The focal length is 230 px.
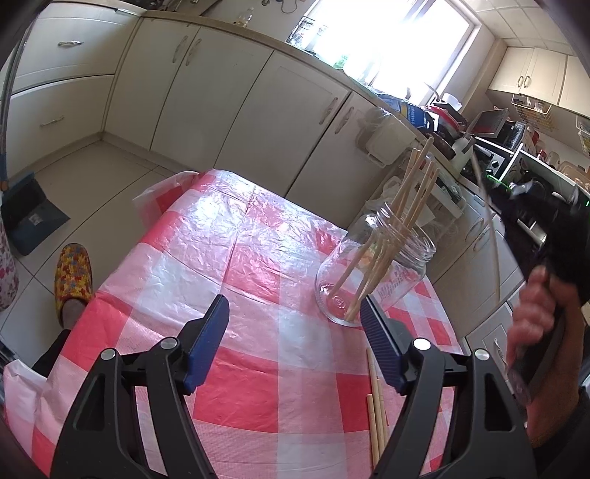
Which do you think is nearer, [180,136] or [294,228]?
[294,228]

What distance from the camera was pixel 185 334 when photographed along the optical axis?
79mm

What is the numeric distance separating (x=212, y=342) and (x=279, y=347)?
0.291 ft

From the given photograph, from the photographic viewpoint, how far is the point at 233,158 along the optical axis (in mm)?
964

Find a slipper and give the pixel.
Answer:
(74, 276)

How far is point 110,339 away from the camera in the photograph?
0.093 metres

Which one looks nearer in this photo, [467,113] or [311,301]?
[311,301]

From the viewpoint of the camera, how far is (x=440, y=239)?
963 millimetres

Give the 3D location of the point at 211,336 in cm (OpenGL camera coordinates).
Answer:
(-3.5, -4.1, -8.7)

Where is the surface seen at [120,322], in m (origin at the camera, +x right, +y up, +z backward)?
(-0.109, -0.052, -0.105)

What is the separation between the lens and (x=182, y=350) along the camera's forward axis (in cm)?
7.0

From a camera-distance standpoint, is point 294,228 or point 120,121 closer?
point 294,228

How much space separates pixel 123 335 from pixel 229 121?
969 millimetres

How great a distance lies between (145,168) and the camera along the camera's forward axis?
912 millimetres

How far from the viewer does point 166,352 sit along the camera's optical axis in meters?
0.065

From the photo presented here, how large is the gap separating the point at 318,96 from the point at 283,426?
99.9 cm

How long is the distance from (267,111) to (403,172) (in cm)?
62.7

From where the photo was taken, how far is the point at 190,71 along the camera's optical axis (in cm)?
70.8
